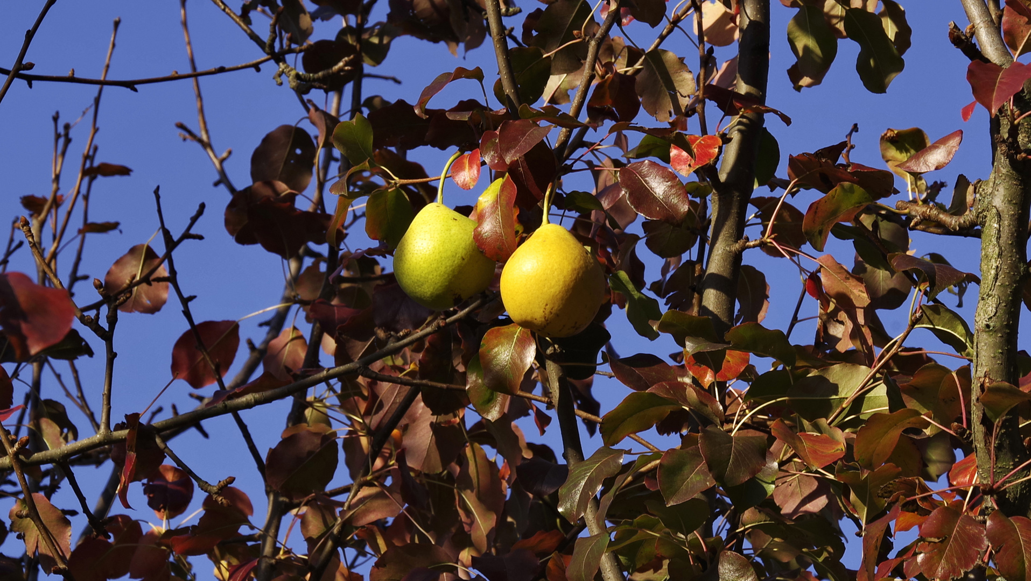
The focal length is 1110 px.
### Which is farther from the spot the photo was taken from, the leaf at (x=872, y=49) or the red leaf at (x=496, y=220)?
leaf

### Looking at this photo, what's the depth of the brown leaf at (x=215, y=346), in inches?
34.9

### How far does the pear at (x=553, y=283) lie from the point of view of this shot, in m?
0.644

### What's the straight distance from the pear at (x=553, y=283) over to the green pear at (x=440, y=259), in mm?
89

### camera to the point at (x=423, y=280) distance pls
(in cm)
70.6

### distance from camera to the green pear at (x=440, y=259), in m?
0.698

